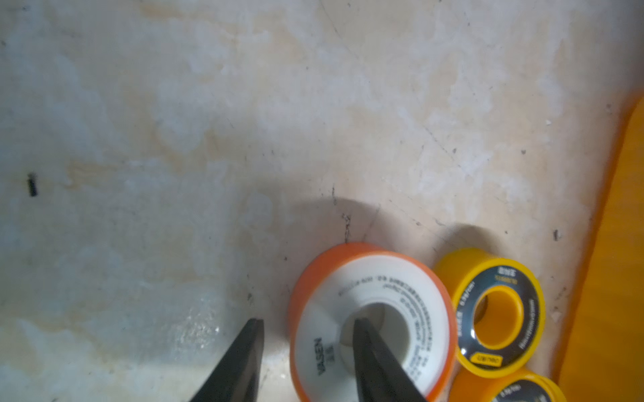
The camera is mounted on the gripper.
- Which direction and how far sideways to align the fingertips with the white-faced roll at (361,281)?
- 0.020 m to the right
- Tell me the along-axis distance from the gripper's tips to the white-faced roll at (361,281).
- 0.007 m
